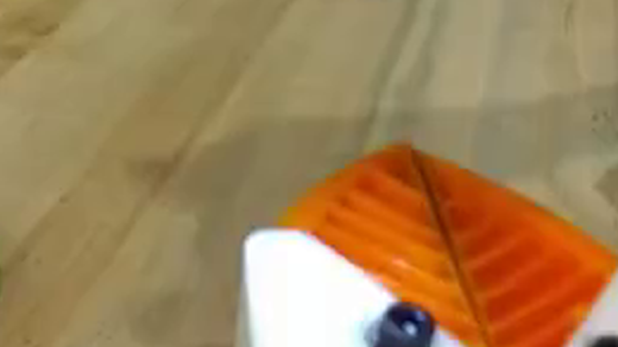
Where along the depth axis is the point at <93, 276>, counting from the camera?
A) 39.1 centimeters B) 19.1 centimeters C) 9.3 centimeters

A)

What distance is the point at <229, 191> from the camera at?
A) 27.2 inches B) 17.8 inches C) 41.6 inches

B)

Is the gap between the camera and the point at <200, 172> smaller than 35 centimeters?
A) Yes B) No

B)

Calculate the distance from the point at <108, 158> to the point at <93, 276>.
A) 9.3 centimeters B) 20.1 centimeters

A)

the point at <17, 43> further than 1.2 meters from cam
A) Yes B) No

B)

